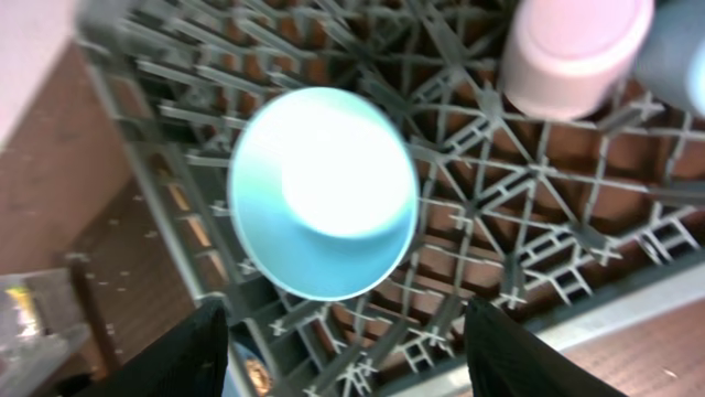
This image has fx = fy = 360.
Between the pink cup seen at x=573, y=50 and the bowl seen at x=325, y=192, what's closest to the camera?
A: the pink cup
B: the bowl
A

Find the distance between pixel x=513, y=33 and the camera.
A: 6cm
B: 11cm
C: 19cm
C

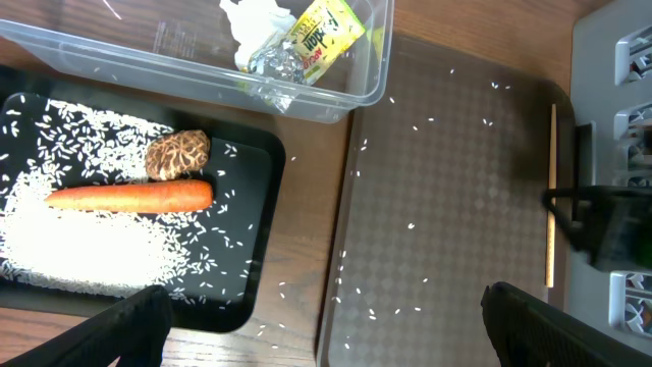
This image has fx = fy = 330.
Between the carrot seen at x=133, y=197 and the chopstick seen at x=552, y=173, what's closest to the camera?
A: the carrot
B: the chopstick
A

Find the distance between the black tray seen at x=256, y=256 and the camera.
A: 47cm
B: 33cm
B

